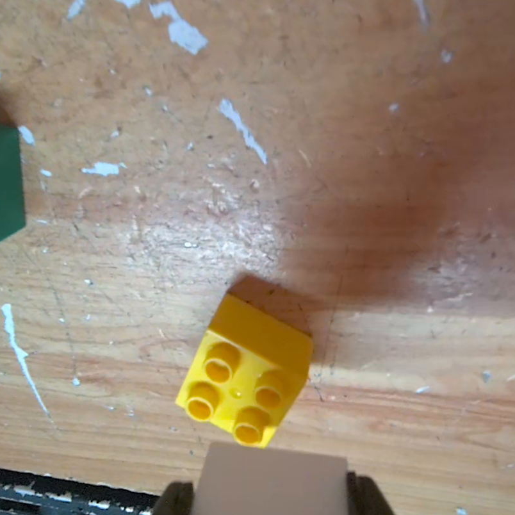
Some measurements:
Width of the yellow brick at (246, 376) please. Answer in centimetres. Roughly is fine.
About 3 cm.

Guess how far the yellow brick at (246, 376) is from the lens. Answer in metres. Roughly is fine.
About 0.13 m.

